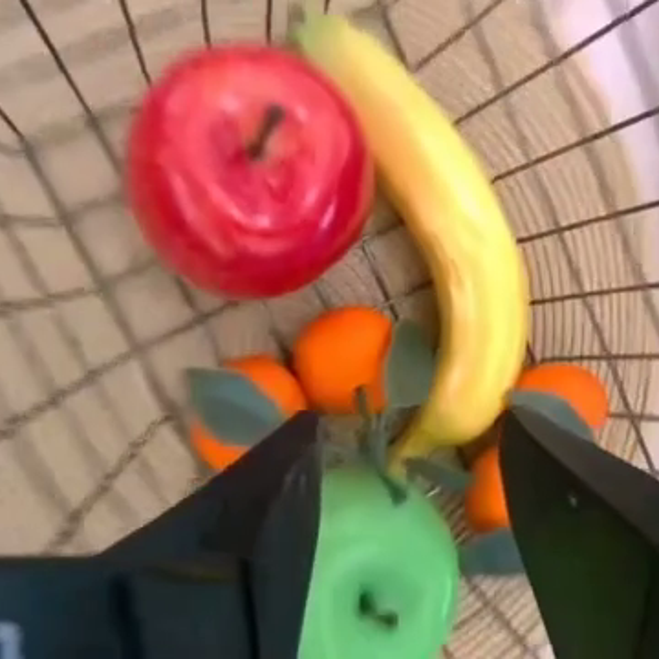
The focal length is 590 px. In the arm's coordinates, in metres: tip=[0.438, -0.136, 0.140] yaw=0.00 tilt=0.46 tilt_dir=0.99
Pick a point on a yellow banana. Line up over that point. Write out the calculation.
Yellow banana: pixel (449, 238)
Spot straight below the gripper: (308, 390)
Error right in the picture ≈ 0.049 m
Error up in the picture ≈ 0.055 m
Picture right, in the arm's axes = (cos(yaw), sin(yaw)) = (cos(0.00), sin(0.00)) = (1.000, 0.000)
Picture up, in the arm's axes = (-sin(yaw), cos(yaw)) = (0.000, 1.000)
Move = error right × picture right + error up × picture up = 0.049 × (1.000, 0.000) + 0.055 × (0.000, 1.000) = (0.049, 0.055) m
Target = tip + move = (0.438, -0.136) + (0.049, 0.055) = (0.487, -0.081) m
Length of the move = √(0.049² + 0.055²) = 0.074 m
Lined up before the move (within 0.02 m)? 0.074 ≥ 0.02, so no
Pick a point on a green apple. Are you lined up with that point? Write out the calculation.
Green apple: pixel (376, 568)
Spot straight below the gripper: (308, 390)
Error right in the picture ≈ 0.017 m
Error up in the picture ≈ -0.055 m
Picture right, in the arm's axes = (cos(yaw), sin(yaw)) = (cos(0.00), sin(0.00)) = (1.000, 0.000)
Picture up, in the arm's axes = (-sin(yaw), cos(yaw)) = (0.000, 1.000)
Move = error right × picture right + error up × picture up = 0.017 × (1.000, 0.000) + (-0.055) × (0.000, 1.000) = (0.017, -0.055) m
Target = tip + move = (0.438, -0.136) + (0.017, -0.055) = (0.455, -0.191) m
Length of the move = √(0.017² + (-0.055)²) = 0.058 m
Lined up (within 0.02 m)? 0.058 ≥ 0.02, so no
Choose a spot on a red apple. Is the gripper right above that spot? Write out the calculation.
Red apple: pixel (248, 169)
Spot straight below the gripper: (308, 390)
Error right in the picture ≈ -0.025 m
Error up in the picture ≈ 0.066 m
Picture right, in the arm's axes = (cos(yaw), sin(yaw)) = (cos(0.00), sin(0.00)) = (1.000, 0.000)
Picture up, in the arm's axes = (-sin(yaw), cos(yaw)) = (0.000, 1.000)
Move = error right × picture right + error up × picture up = -0.025 × (1.000, 0.000) + 0.066 × (0.000, 1.000) = (-0.025, 0.066) m
Target = tip + move = (0.438, -0.136) + (-0.025, 0.066) = (0.413, -0.070) m
Length of the move = √((-0.025)² + 0.066²) = 0.071 m
Lined up (within 0.02 m)? 0.071 ≥ 0.02, so no
